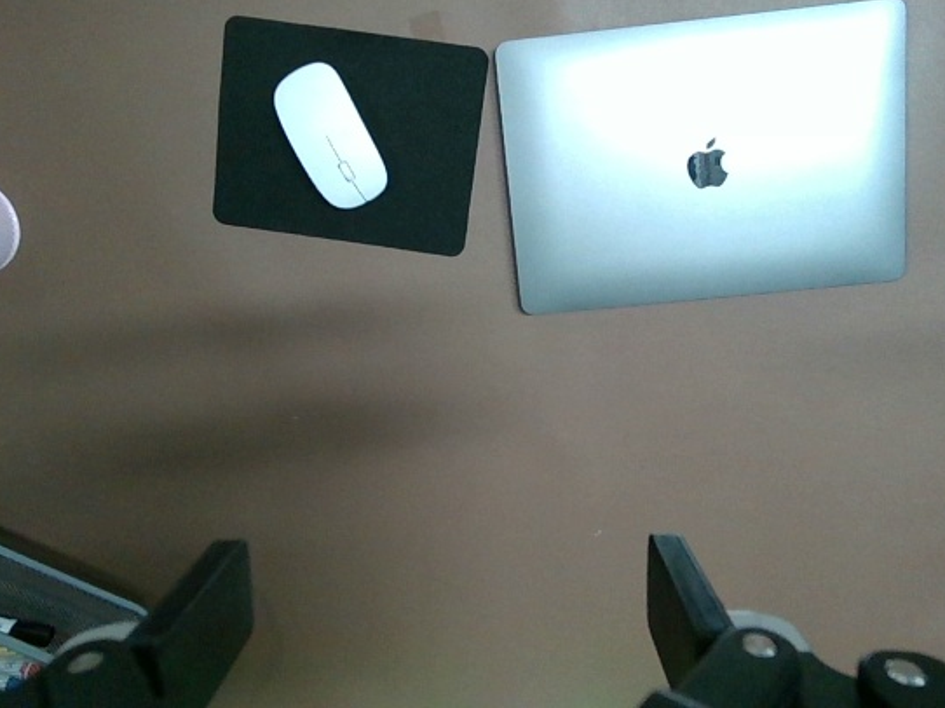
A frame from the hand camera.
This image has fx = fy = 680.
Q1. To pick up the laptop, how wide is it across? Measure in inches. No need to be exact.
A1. 8 in

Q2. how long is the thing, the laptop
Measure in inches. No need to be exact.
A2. 12 in

